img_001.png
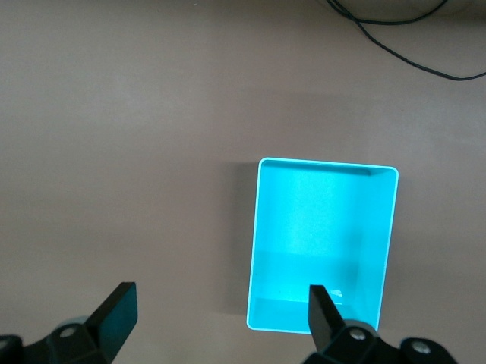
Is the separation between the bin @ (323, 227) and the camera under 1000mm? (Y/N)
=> Y
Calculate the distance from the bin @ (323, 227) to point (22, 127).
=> roughly 666mm
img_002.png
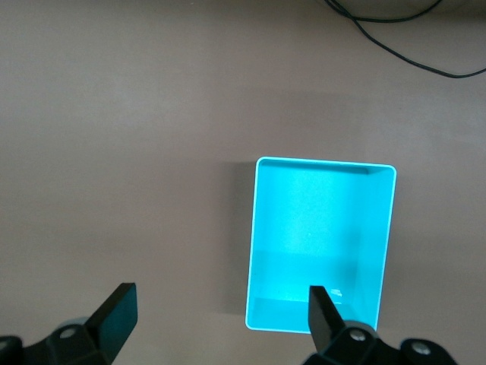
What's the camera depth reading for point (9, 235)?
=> I'd say 643mm.
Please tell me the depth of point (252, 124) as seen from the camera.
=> Estimated at 594mm.
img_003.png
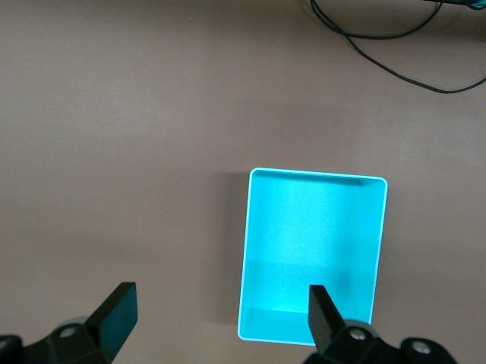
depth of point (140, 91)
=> It's 603mm away.
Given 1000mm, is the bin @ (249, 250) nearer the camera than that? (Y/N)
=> Y
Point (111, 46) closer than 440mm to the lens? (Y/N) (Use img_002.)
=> N
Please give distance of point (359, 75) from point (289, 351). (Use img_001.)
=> It comes to 608mm.
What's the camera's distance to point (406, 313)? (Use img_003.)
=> Roughly 626mm from the viewpoint.
